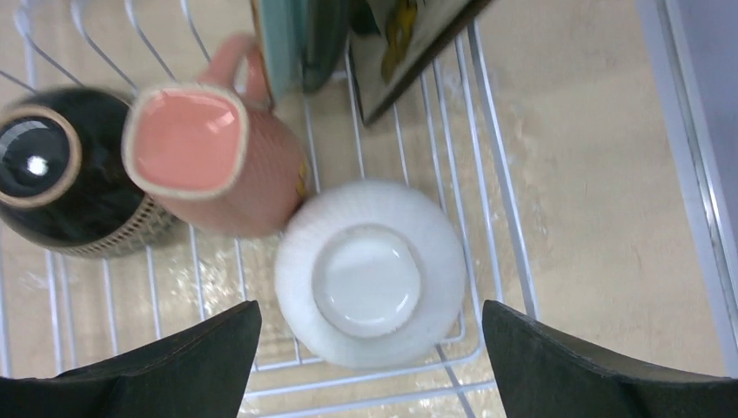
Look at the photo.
To fix the centring error on the salmon-pink mug, should the camera be rotated right or left?
Answer:
Left.
If you read the photo like a line of Hebrew text, does the salmon-pink mug come before or after the middle?
Answer:
After.
